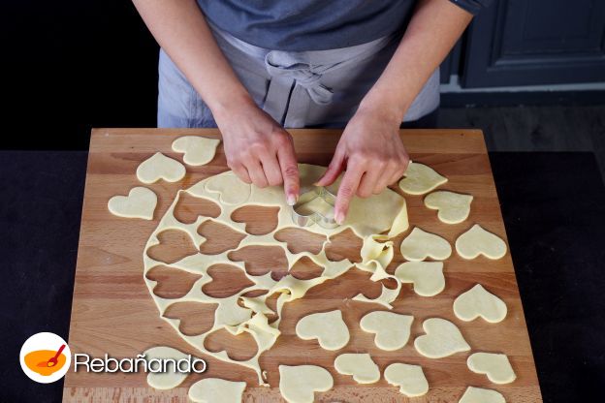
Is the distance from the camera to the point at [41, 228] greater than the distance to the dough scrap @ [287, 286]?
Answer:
Yes
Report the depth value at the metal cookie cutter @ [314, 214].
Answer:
The camera is 1.48 metres from the metal cookie cutter @ [314, 214].
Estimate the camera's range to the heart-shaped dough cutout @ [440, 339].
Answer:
Roughly 1.36 metres.
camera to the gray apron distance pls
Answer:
Around 1.58 metres.
